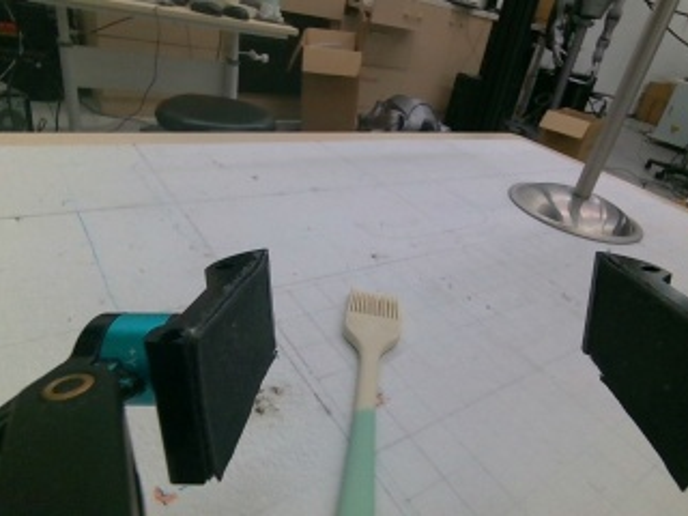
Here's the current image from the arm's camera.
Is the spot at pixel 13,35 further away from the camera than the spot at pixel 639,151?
No.
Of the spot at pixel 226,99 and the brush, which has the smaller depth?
The nearer one is the brush.
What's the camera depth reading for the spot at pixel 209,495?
Depth: 0.17 meters.
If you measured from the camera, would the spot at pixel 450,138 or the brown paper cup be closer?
I can't see the brown paper cup here.
